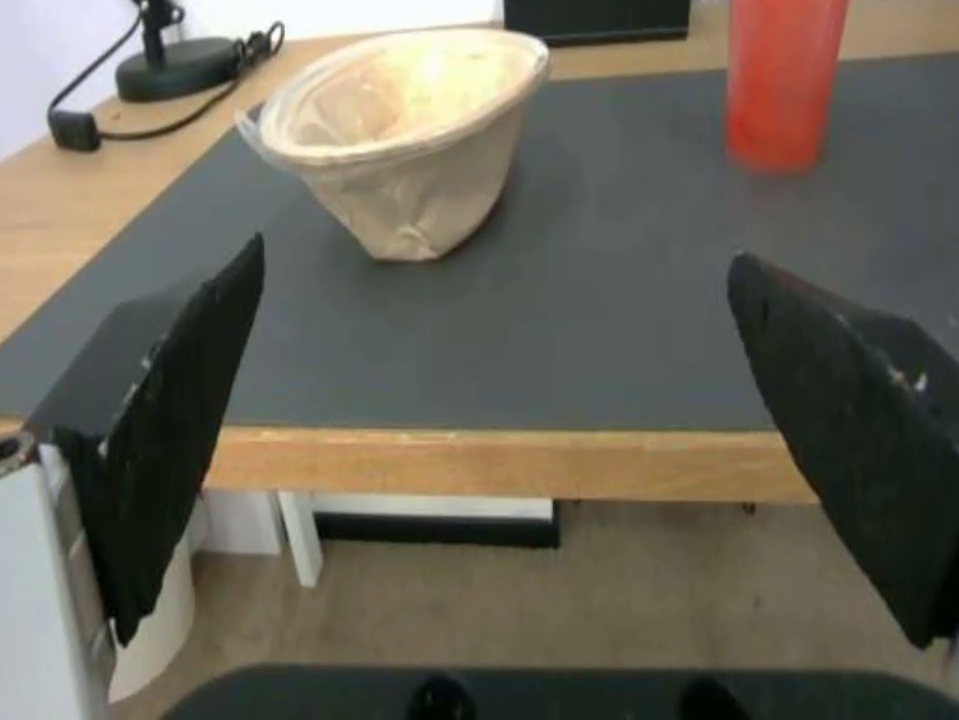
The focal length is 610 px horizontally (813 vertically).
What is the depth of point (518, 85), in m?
0.30
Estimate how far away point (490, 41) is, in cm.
40.9
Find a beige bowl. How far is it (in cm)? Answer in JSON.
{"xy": [442, 149], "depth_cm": 27.8}
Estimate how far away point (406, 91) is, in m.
0.41
